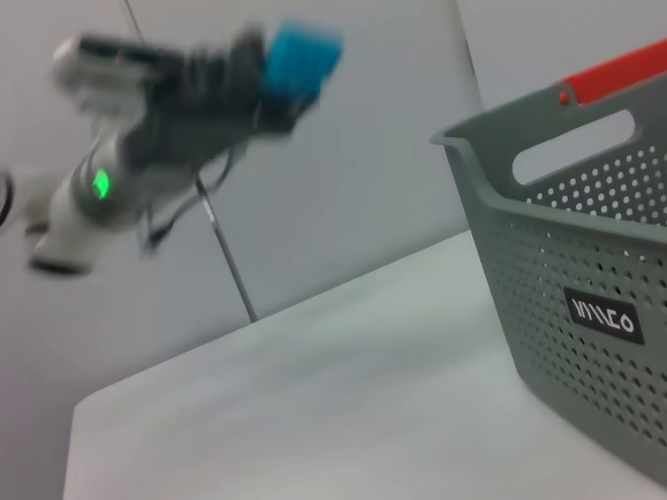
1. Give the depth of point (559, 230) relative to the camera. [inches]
Point (559, 230) has a depth from the camera of 14.2 in.
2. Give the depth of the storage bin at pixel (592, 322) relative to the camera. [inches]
The storage bin at pixel (592, 322) has a depth from the camera of 14.5 in.
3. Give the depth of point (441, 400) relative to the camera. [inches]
Point (441, 400) has a depth from the camera of 21.3 in.
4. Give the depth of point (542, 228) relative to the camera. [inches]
Point (542, 228) has a depth from the camera of 14.8 in.
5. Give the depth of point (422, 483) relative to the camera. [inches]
Point (422, 483) has a depth from the camera of 17.8 in.
